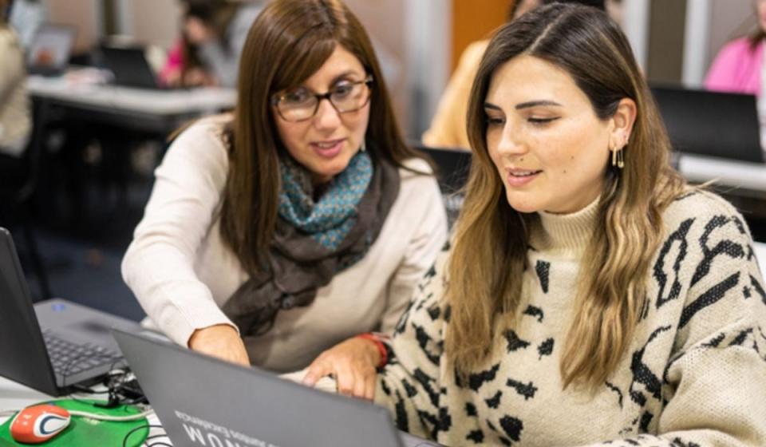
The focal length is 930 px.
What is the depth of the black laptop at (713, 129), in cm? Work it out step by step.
Edge pixels: (651, 86), (763, 162)
Physical size ≈ 43.8 cm
Apparent size = √((763 - 651)² + (162 - 86)²) = 135 px
Distance = focal length × physical size / apparent size = 930 × 43.8 / 135 = 301.7 cm
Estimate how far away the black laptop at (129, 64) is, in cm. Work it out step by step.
Edge pixels: (99, 46), (158, 87)
Physical size ≈ 39.5 cm
Apparent size = √((158 - 99)² + (87 - 46)²) = 72 px
Distance = focal length × physical size / apparent size = 930 × 39.5 / 72 = 510.2 cm
